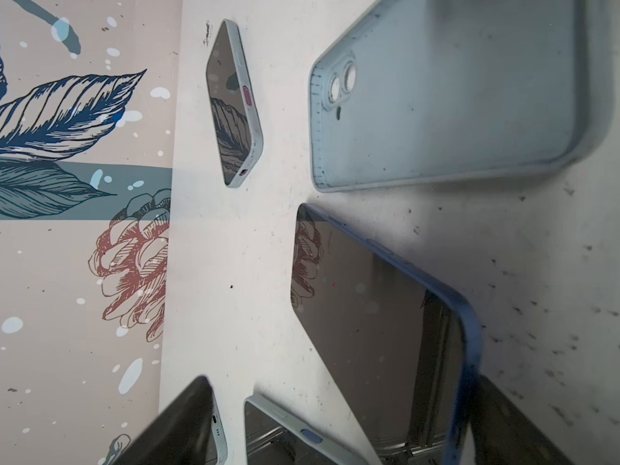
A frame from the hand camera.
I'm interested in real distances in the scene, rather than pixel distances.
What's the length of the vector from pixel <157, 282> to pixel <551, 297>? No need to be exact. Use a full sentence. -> The direct distance between pixel <157, 282> and pixel <551, 297> works out to 0.62 m.
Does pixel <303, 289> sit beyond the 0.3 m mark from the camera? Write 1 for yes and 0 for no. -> 0
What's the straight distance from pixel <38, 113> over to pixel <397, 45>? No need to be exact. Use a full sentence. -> The distance from pixel <38, 113> to pixel <397, 45> is 0.53 m.
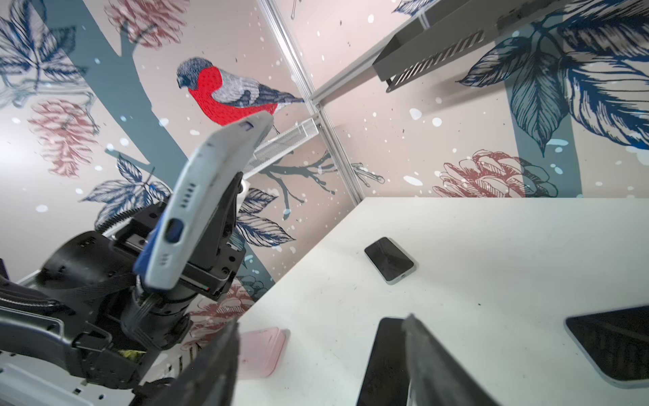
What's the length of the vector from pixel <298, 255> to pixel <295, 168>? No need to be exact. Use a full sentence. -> The direct distance between pixel <298, 255> and pixel <295, 168> works out to 0.30 m.
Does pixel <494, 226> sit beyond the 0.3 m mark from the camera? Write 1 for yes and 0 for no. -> 1
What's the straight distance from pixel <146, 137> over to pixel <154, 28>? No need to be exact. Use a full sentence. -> The distance from pixel <146, 137> to pixel <154, 28> is 0.28 m.
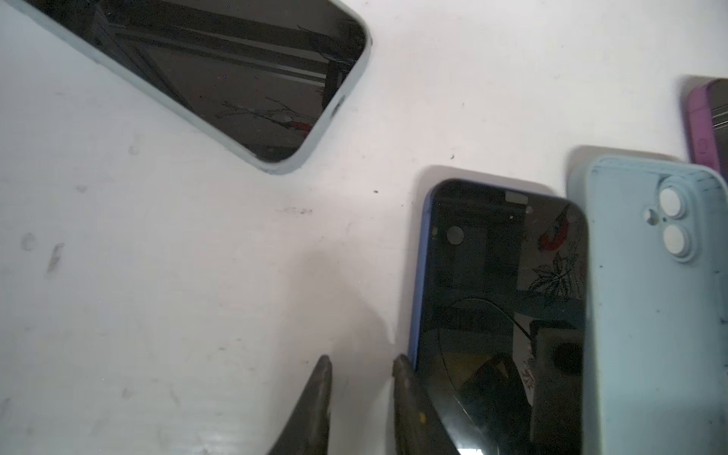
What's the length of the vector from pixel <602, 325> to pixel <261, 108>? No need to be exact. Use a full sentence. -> The direct distance between pixel <602, 325> and pixel <261, 108> works out to 0.17 m.
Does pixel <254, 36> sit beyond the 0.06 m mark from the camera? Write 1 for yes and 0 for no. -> 1
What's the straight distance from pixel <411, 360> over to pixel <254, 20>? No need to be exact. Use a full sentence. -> The distance from pixel <411, 360> to pixel <254, 20> is 0.14 m.
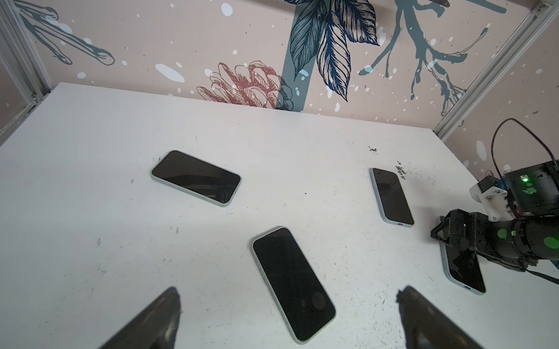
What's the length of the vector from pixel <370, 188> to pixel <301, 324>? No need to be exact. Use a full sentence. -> The direct distance between pixel <370, 188> and pixel <301, 324> works out to 0.33 m.
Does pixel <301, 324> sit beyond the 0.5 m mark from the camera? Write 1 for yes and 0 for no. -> 0
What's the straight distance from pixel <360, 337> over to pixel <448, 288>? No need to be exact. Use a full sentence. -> The distance from pixel <360, 337> to pixel <448, 288> is 0.21 m.
